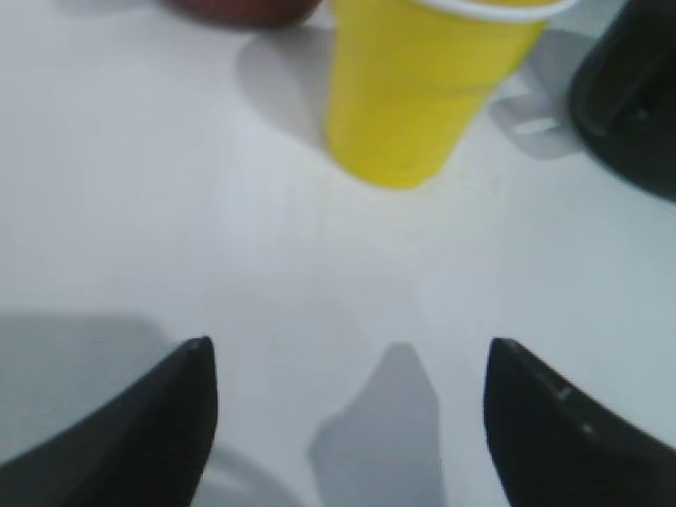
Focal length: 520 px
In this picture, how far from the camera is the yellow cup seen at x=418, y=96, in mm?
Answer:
~148 millimeters
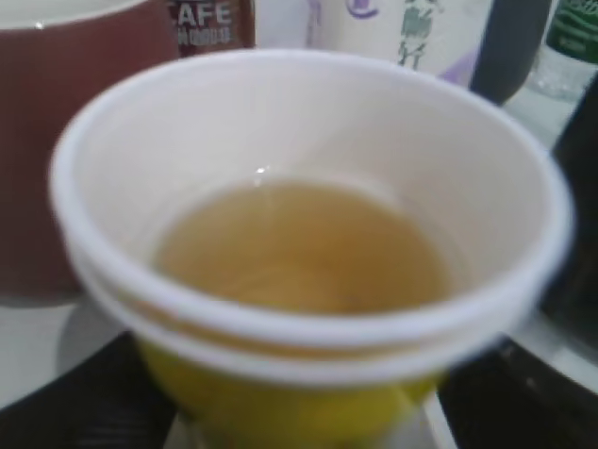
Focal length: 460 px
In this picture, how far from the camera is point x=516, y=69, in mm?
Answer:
~255 millimeters
